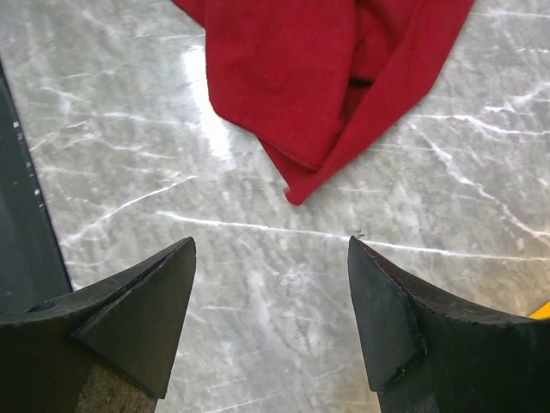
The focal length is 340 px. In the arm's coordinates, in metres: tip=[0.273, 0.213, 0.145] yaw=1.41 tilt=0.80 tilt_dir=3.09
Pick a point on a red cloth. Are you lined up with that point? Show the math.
Red cloth: at (284, 59)
Where the gripper would land, going straight down: (296, 214)
Gap right in the image ≈ -0.006 m
Gap up in the image ≈ 0.117 m
Image right, in the arm's axes = (cos(yaw), sin(yaw)) = (cos(1.41), sin(1.41)) = (0.160, 0.987)
Image up, in the arm's axes = (-sin(yaw), cos(yaw)) = (-0.987, 0.160)
Move = gap right · image right + gap up · image up = -0.006 · (0.160, 0.987) + 0.117 · (-0.987, 0.160) = (-0.116, 0.013) m
Goal = tip + move = (0.273, 0.213) + (-0.116, 0.013) = (0.157, 0.226) m
Length of the move = √((-0.116)² + 0.013²) = 0.117 m
Lined up (within 0.02 m)? 0.117 ≥ 0.02, so no
